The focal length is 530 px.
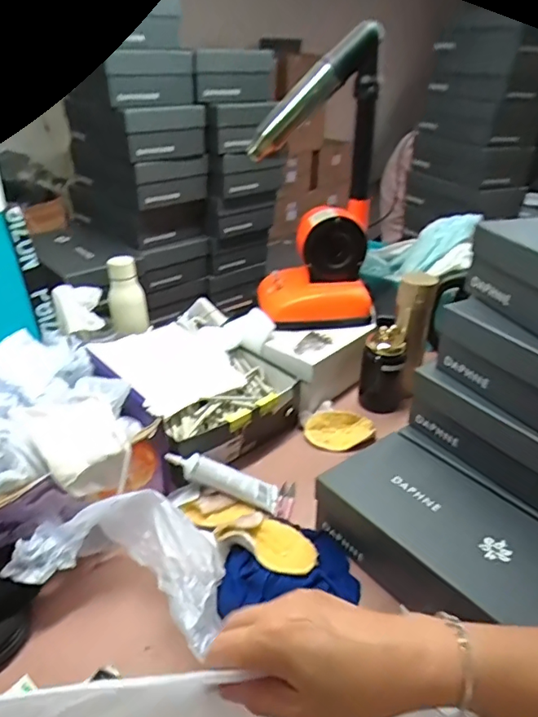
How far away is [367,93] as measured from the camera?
2.861 feet

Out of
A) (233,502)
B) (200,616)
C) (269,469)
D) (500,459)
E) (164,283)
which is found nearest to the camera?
(200,616)

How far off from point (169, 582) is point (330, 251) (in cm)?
64.6

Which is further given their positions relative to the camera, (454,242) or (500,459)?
(454,242)

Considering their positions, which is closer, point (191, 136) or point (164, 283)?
point (191, 136)

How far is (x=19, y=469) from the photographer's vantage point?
0.610m

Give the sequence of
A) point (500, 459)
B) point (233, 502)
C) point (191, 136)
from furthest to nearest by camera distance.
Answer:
point (191, 136), point (233, 502), point (500, 459)

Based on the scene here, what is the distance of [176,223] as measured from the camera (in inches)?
48.13

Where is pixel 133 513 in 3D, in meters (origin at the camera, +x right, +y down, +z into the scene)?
(-0.162, 0.186, 0.632)

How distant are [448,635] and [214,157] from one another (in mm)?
1017

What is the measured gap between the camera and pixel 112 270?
0.984 m

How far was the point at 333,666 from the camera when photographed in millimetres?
291

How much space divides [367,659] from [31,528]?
0.486 meters

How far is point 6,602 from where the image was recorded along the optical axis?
595mm

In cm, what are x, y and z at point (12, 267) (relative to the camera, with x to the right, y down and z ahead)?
(-38.1, -13.5, 78.7)

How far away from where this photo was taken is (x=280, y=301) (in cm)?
105.3

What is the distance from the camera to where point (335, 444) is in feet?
2.922

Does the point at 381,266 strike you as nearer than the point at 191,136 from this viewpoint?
No

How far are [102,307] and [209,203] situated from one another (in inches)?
13.87

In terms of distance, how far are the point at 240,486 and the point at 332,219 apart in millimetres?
506

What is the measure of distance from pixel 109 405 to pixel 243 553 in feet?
0.858

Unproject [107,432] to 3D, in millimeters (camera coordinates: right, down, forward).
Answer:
(-208, 95, 681)

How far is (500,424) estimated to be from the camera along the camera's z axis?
65.2cm
